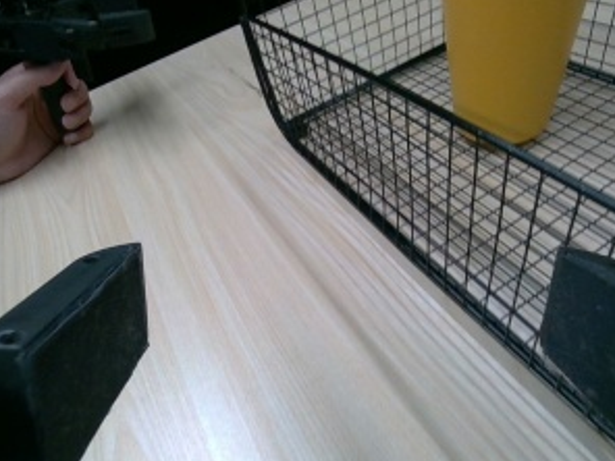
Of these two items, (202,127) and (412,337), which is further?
(202,127)

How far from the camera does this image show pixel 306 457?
193 millimetres

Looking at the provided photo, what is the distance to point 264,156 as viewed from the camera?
14.07 inches

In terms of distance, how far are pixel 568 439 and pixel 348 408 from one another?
8.8cm

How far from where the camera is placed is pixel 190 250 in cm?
29.9

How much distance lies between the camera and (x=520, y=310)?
21.8 centimetres

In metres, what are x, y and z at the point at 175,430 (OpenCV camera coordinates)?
(-0.063, 0.096, 0.214)

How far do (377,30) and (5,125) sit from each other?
0.367 m

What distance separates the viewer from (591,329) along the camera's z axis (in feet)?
0.263

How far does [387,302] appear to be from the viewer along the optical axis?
23.9 centimetres

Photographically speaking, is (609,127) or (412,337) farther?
(609,127)

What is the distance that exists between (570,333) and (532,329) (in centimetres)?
13.0

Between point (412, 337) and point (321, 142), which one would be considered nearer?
point (412, 337)

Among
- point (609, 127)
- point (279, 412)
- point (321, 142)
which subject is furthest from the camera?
point (321, 142)

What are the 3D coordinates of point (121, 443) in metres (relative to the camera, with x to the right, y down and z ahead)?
(-0.089, 0.102, 0.215)

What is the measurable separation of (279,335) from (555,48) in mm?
210

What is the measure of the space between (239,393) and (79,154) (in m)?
0.315

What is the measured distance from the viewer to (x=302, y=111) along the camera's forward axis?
1.292 feet

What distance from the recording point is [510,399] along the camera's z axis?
0.192 meters

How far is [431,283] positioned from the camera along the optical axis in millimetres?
241

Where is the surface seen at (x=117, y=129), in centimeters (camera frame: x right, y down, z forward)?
(-19.0, -10.1, 44.5)

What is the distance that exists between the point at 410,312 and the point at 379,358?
30 millimetres

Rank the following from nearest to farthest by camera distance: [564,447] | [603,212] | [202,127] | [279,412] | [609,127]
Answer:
[564,447]
[279,412]
[603,212]
[609,127]
[202,127]
